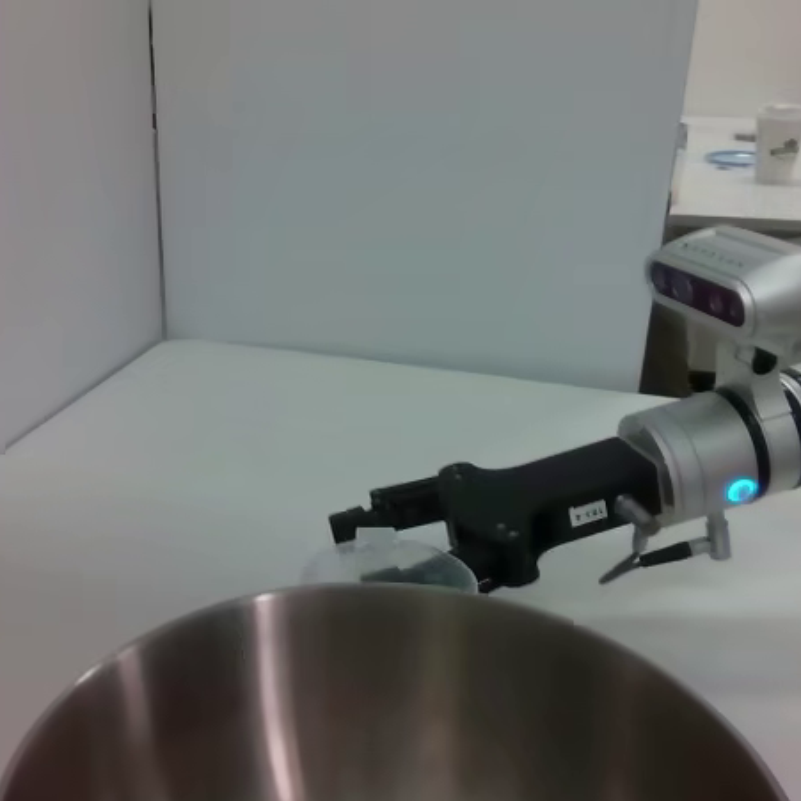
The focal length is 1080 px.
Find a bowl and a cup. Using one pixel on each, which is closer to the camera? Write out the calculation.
Bowl: pixel (382, 727), depth ≈ 40.6 cm
Cup: pixel (782, 142), depth ≈ 177.8 cm
Comparison: 40.6 < 177.8
Closer: bowl
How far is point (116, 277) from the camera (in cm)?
82.6
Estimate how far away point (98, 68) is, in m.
0.764
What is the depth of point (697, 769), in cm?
34.0
